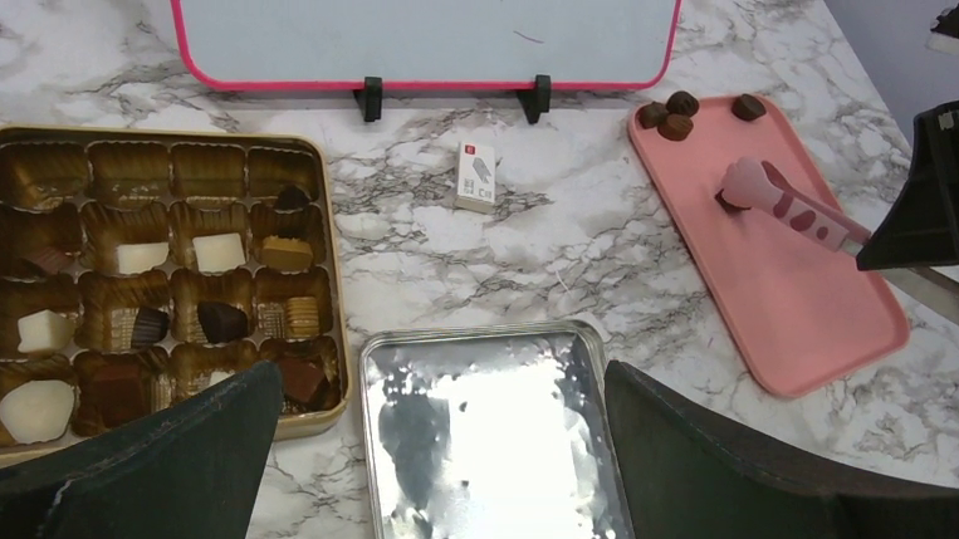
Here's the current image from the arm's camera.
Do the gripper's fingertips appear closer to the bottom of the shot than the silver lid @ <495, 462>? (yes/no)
No.
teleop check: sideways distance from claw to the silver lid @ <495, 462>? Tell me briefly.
It comes to 2.7 cm right.
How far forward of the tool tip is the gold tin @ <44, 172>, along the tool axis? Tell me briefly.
The gold tin @ <44, 172> is 17.9 cm ahead.
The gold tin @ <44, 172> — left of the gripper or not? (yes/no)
Yes
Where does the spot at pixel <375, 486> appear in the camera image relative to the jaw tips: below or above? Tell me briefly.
The spot at pixel <375, 486> appears below the jaw tips in the camera image.
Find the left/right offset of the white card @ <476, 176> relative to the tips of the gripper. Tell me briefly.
I'd say 1.7 cm right.
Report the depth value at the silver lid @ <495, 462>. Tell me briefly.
Looks like 36.5 cm.
